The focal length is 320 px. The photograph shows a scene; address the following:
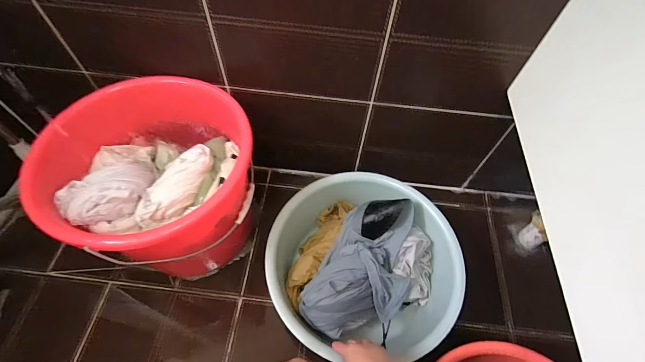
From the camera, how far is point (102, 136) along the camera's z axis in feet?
2.15

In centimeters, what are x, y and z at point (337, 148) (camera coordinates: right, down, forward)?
(4.2, -8.9, 88.7)

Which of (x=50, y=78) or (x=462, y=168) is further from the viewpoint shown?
(x=462, y=168)

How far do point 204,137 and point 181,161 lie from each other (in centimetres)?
9.9

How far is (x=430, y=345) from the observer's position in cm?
57.5

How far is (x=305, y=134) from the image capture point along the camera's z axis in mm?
872

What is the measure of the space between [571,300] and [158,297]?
4.493 feet

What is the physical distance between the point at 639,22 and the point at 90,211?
2.620 ft

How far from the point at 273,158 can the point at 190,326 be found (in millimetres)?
1014

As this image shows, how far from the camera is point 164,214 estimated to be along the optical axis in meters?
0.58

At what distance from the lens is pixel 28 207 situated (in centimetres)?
48.9

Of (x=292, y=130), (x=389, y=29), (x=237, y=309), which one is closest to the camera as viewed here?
(x=389, y=29)

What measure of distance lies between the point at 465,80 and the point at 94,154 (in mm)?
769

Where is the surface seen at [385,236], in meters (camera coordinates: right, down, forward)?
(0.135, 0.121, 0.695)

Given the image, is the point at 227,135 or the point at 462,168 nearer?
the point at 227,135

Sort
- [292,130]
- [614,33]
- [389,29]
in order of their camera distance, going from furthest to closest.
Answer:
[292,130]
[389,29]
[614,33]

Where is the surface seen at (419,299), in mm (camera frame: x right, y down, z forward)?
(213, 260, 706)

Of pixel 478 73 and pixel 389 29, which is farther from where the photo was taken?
pixel 478 73

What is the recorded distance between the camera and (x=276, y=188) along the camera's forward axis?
0.89 meters

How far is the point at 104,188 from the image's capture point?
0.54m

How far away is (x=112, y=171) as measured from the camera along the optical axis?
1.855 feet

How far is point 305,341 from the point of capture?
557 mm

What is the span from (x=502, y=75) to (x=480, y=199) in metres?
0.38
